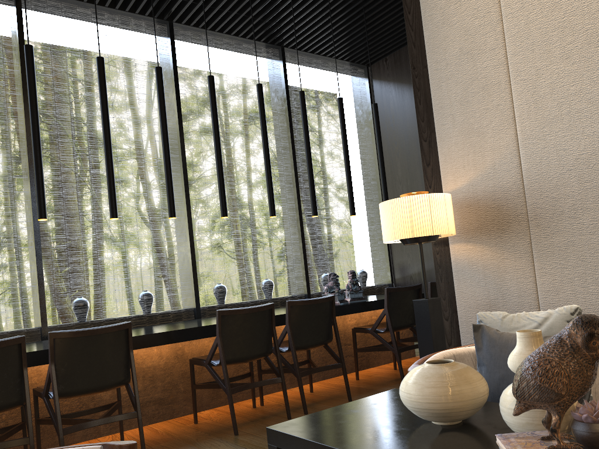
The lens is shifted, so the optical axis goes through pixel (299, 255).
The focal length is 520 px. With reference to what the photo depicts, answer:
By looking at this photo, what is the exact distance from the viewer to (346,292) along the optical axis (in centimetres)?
502

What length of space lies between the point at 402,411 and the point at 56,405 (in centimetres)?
208

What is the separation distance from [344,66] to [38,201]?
195 inches

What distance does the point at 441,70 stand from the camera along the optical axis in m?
2.87

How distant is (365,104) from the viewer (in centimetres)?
752

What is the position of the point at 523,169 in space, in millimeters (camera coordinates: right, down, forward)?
(1092, -418, 2521)

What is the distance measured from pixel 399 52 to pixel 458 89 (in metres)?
4.63

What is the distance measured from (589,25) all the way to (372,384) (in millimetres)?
3159

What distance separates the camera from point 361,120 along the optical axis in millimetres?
7374

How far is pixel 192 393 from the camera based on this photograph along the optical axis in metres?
3.80

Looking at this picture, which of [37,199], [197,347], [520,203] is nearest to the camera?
[520,203]

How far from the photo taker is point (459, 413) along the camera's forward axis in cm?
136

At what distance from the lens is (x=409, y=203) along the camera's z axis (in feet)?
8.40

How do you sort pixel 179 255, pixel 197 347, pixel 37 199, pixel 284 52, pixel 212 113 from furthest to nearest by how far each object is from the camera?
pixel 284 52 → pixel 179 255 → pixel 212 113 → pixel 197 347 → pixel 37 199

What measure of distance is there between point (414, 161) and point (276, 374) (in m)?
4.17

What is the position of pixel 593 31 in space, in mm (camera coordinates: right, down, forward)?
(1267, -963, 2233)

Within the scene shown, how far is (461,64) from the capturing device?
9.08ft

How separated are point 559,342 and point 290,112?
5.89 meters

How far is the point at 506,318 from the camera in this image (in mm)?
2190

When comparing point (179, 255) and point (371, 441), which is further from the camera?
point (179, 255)

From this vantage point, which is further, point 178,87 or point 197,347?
point 178,87

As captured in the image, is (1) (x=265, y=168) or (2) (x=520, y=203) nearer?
(2) (x=520, y=203)

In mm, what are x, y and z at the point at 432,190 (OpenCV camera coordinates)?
(759, -367, 2954)
